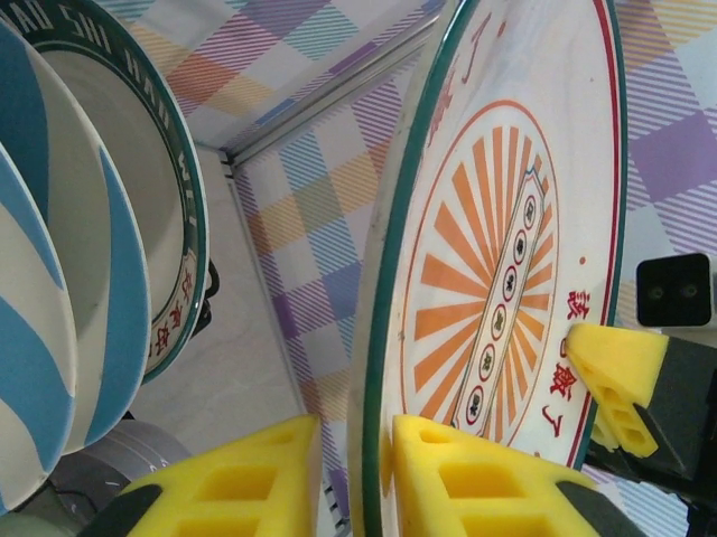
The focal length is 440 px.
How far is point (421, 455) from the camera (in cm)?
7.0
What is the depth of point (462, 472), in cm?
7.1
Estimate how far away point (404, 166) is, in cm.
7.4
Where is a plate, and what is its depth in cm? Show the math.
Location: (56, 148)
Endpoints: (43, 60), (118, 420)
Apparent size = √((118 - 43)² + (420 - 60)²) = 368 px
Physical size ≈ 12.8 cm
Distance from the camera = focal length × physical size / apparent size = 440 × 12.8 / 368 = 15.3 cm
